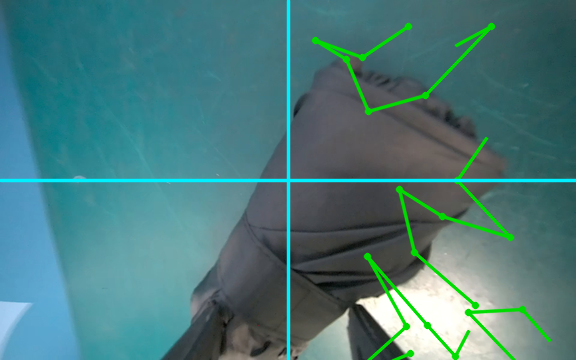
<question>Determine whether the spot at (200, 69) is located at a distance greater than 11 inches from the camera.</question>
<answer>No.</answer>
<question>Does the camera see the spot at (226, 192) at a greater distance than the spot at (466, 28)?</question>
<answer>Yes.</answer>
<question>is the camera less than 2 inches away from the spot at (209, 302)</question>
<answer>No.</answer>
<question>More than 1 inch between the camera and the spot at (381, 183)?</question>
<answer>Yes.</answer>
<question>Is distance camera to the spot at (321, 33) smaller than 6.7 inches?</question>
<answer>Yes.</answer>
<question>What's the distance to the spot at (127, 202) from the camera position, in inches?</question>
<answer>6.9</answer>
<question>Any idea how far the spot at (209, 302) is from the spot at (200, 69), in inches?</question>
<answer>4.8</answer>
